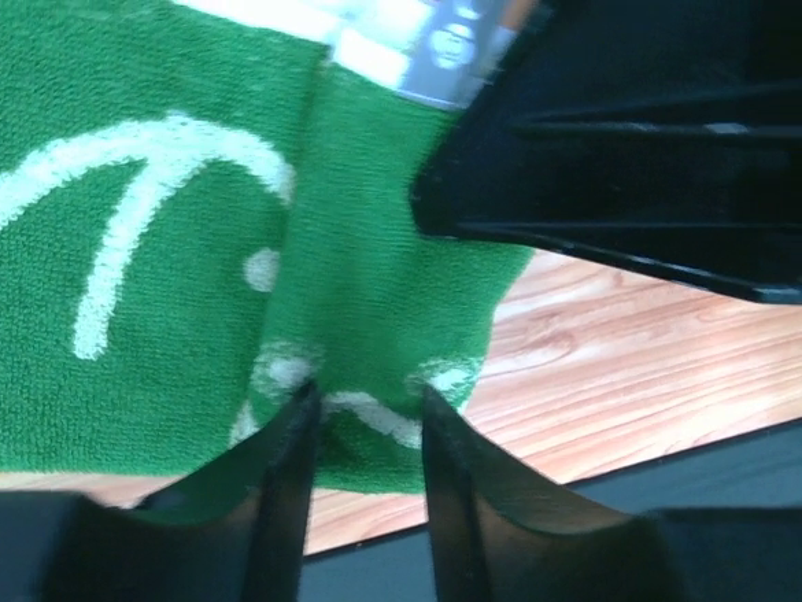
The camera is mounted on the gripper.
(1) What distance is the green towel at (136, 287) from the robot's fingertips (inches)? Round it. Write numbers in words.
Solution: Three inches
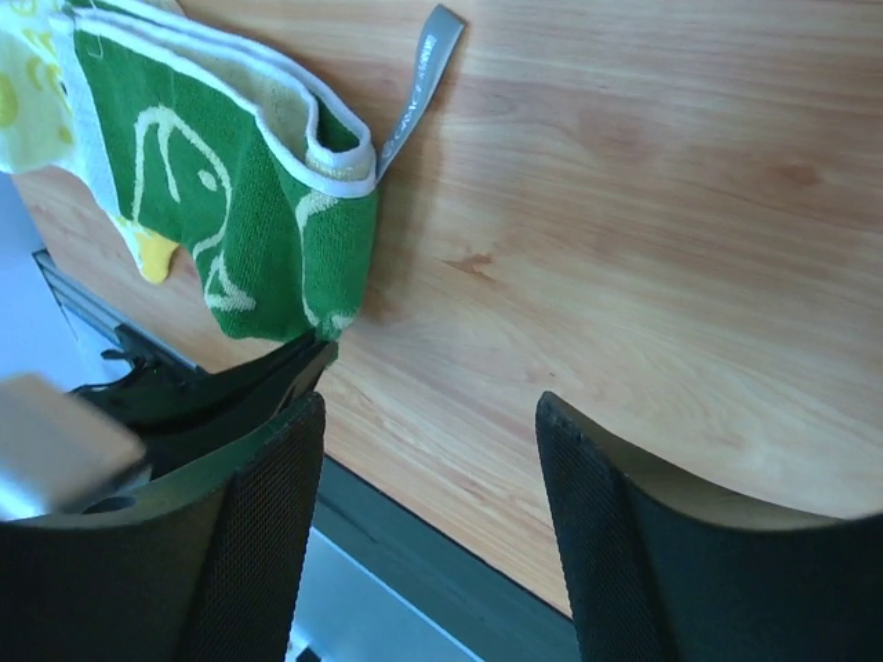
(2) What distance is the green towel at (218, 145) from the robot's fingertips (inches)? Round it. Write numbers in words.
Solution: Seven inches
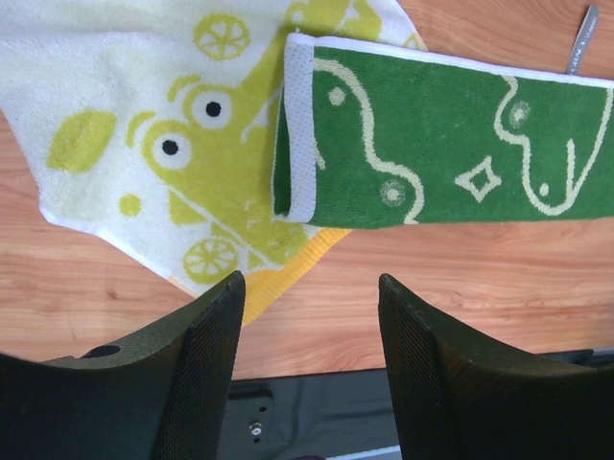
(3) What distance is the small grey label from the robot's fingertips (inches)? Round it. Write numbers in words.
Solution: Twelve inches
